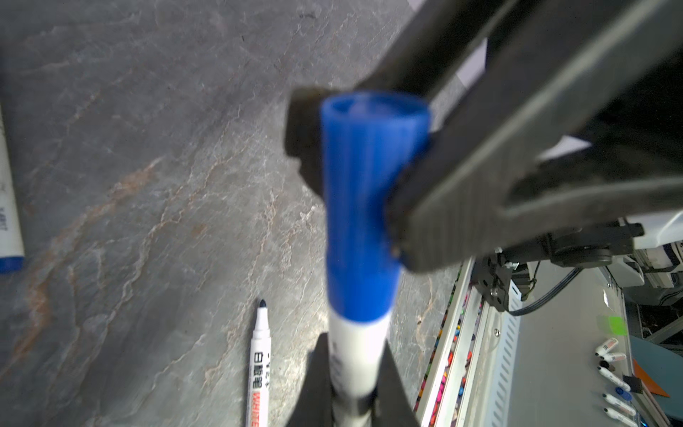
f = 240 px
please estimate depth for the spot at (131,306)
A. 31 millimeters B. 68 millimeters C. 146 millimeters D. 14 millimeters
C
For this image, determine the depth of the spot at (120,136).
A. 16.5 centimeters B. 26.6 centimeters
A
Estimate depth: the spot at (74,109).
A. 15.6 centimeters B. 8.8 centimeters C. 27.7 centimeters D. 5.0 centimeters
A
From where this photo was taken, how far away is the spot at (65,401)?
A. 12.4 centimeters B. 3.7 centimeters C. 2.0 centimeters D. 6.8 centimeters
A
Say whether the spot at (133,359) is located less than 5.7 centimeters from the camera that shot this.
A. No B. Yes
A
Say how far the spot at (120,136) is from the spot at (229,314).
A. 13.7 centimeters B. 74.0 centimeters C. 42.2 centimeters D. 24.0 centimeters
A
